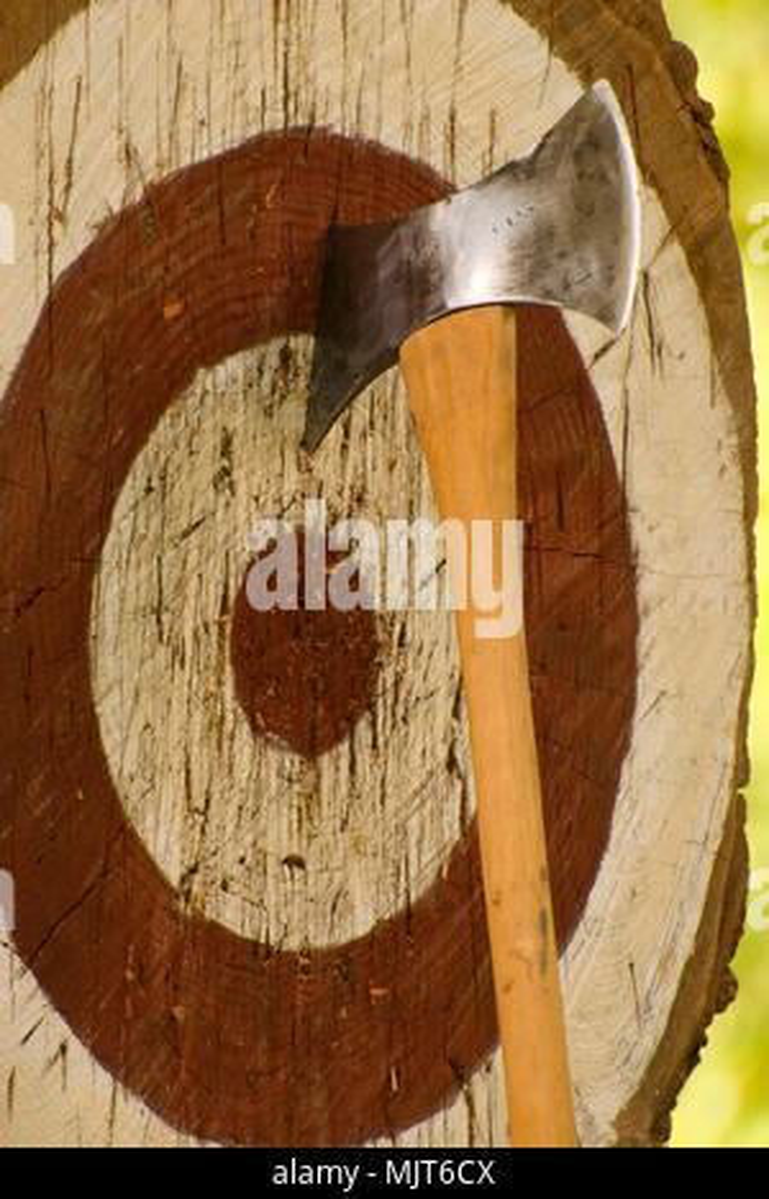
Please tell me the depth of the axe @ (475,475) as seen from the camera. Measure in m. -> 1.07 m
What is the depth value of the axe handle grip @ (501,708)? Measure in m. -> 1.07 m
